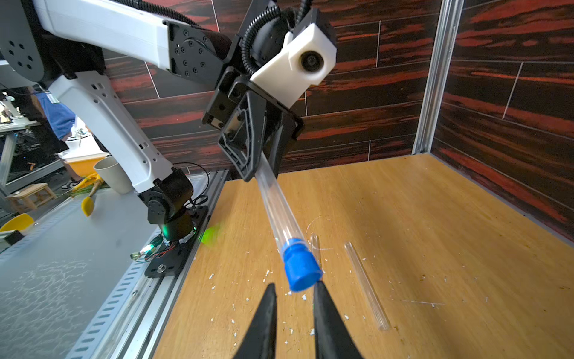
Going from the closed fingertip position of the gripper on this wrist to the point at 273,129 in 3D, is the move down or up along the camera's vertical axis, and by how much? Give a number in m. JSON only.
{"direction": "up", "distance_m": 0.095}

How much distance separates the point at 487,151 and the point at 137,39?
74.6 centimetres

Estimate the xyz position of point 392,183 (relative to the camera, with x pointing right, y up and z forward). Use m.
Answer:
(0.293, -0.015, 0.581)

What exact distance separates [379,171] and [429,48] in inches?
14.96

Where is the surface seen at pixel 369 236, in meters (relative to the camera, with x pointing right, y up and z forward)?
(0.167, -0.116, 0.423)

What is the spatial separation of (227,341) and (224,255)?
0.161 metres

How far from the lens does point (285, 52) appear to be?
0.181m

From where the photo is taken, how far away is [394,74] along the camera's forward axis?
643 mm

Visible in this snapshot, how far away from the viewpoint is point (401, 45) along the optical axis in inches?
23.92

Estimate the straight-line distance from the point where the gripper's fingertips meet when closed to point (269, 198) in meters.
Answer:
0.062

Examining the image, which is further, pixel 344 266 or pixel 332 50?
pixel 344 266

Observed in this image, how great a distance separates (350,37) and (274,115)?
55.0 centimetres

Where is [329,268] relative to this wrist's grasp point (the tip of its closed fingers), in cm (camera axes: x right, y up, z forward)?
(7.1, -10.6, 27.6)

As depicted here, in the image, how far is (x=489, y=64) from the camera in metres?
0.480

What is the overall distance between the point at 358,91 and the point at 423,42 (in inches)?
8.63

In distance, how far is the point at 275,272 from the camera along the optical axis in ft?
1.244

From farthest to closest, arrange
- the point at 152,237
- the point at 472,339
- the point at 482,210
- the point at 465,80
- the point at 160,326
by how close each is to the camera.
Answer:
the point at 465,80, the point at 152,237, the point at 482,210, the point at 160,326, the point at 472,339

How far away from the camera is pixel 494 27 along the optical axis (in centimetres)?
45.9

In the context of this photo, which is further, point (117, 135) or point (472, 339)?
point (117, 135)

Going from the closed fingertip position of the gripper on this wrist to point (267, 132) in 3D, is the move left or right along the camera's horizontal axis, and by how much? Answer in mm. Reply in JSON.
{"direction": "left", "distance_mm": 23}

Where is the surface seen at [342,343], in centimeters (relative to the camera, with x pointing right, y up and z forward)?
(1.6, -4.7, 6.1)

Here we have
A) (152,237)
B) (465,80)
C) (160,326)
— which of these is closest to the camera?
(160,326)

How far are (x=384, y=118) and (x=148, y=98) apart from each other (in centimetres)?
79.7

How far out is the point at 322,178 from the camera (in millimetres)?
647

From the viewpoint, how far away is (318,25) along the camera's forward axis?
169 millimetres

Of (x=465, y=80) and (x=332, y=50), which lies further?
(x=465, y=80)

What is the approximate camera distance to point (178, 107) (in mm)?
676
